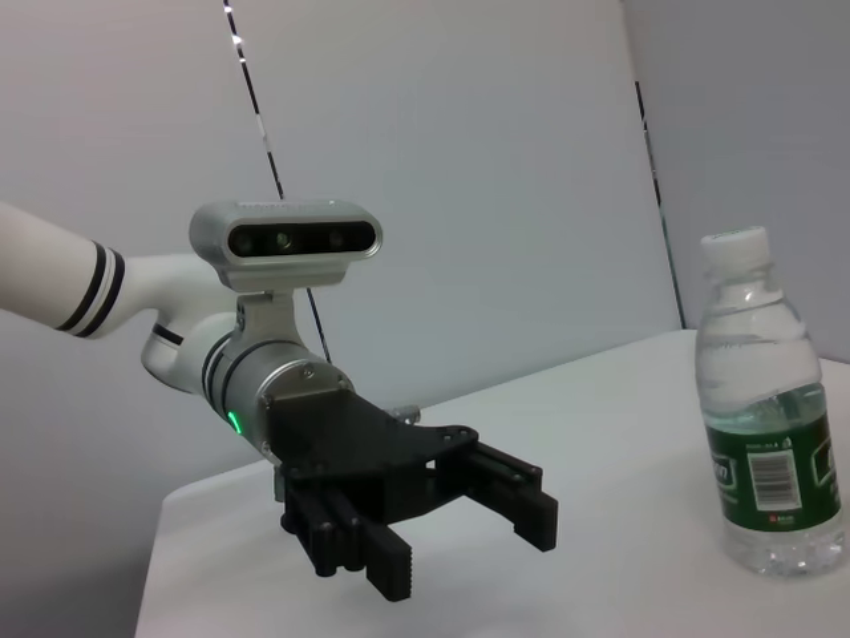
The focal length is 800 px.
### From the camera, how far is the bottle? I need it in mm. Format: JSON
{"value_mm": 400}

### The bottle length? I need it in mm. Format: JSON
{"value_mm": 179}

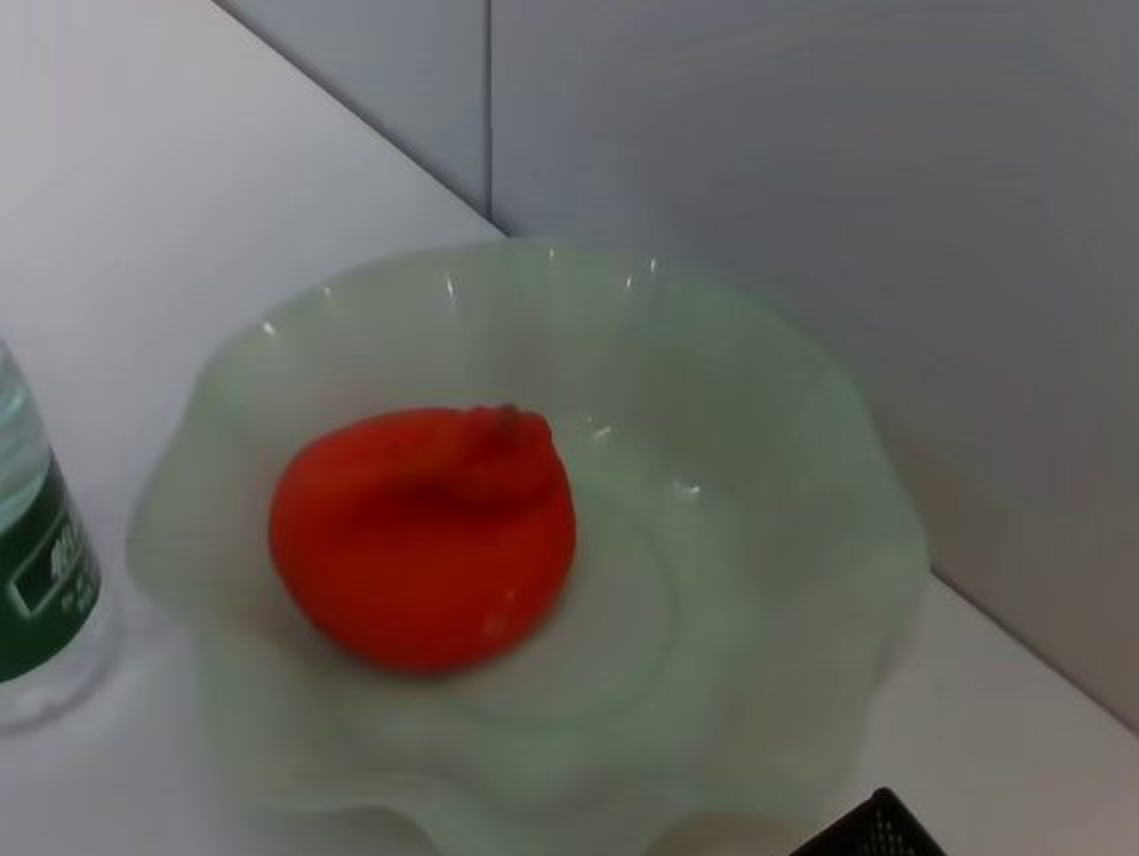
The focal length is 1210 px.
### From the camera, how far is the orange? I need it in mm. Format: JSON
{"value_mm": 336}

